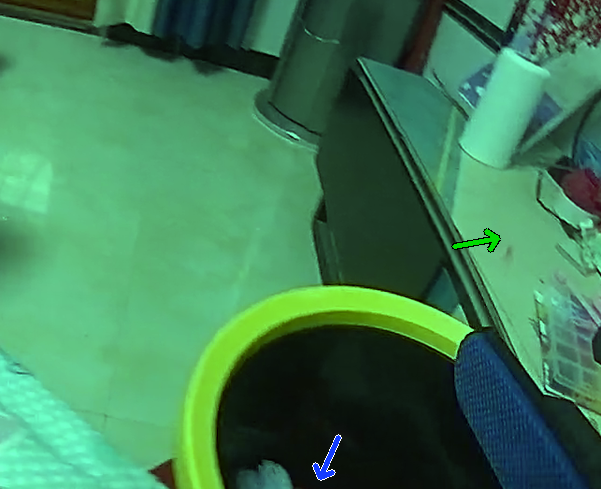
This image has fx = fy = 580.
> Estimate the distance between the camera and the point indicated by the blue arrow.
50.6 centimeters
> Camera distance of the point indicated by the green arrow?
76.1 centimeters
